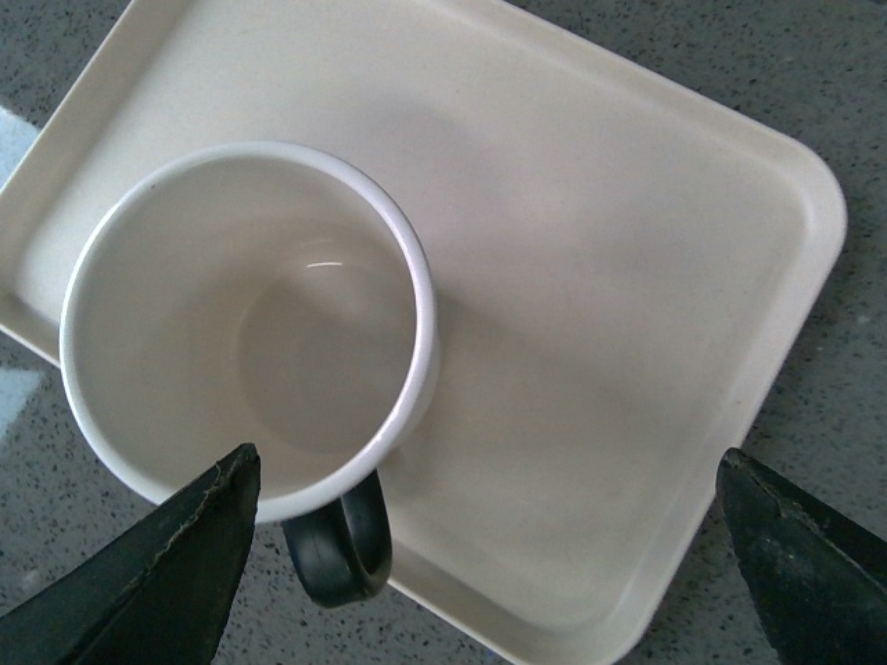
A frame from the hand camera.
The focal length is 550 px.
To get my fingers lined up with the mug, which way and how far do I move sideways?
1: right by 8.4 cm
2: left by 8.4 cm
2
